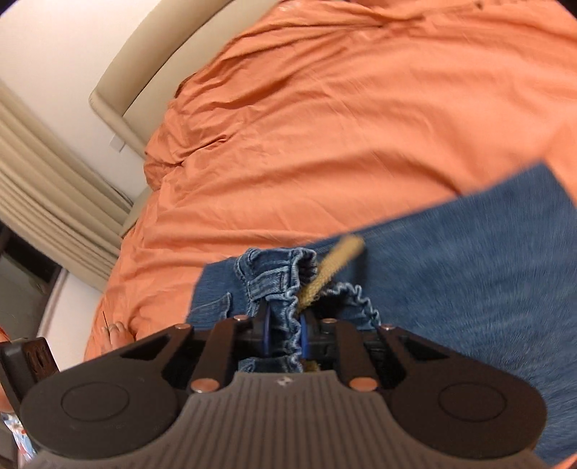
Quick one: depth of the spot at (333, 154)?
about 31.3 cm
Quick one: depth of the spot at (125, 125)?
about 106.5 cm
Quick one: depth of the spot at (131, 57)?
about 81.9 cm
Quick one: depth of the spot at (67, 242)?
about 104.6 cm
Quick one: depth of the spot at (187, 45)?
about 80.6 cm
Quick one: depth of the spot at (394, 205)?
about 23.5 cm
